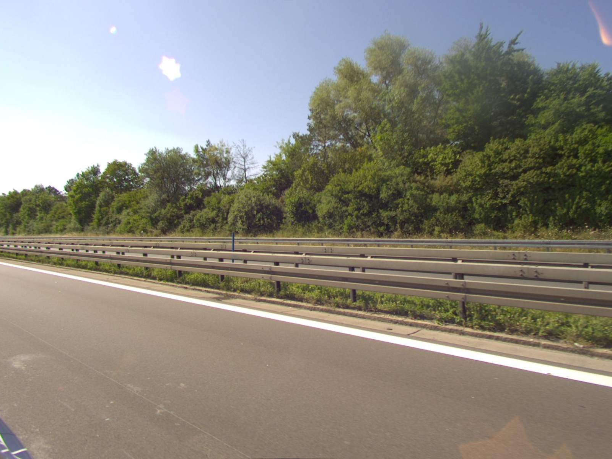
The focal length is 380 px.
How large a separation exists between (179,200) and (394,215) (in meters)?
27.5

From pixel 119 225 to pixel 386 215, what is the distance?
43614 millimetres

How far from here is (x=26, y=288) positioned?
1058cm

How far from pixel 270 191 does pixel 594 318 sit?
108 ft

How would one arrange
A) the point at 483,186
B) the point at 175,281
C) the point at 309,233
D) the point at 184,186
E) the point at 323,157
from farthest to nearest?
the point at 184,186
the point at 323,157
the point at 309,233
the point at 483,186
the point at 175,281

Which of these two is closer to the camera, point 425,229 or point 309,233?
point 425,229

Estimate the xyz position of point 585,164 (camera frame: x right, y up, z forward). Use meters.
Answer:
(14.54, 3.32, 20.52)

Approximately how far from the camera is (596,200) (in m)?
20.1

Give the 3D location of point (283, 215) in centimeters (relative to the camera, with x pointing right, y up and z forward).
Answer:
(-204, 126, 3440)

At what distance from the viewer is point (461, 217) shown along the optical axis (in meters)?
24.6

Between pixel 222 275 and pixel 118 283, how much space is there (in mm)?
4512

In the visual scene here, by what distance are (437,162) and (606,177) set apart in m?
9.39

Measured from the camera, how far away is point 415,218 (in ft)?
83.6

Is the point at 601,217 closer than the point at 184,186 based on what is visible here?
Yes

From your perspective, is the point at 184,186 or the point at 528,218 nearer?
the point at 528,218

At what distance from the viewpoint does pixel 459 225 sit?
23883 mm

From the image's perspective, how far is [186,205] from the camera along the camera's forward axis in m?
43.6

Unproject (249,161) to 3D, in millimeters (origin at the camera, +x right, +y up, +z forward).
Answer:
(-6854, 7992, 45638)

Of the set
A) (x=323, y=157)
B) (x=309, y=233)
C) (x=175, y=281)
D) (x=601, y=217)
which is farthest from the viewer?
(x=323, y=157)

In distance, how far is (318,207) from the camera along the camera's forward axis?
31.3 m

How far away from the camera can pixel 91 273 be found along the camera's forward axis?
1429cm

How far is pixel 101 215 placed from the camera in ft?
192

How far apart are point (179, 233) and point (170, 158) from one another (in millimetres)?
11038
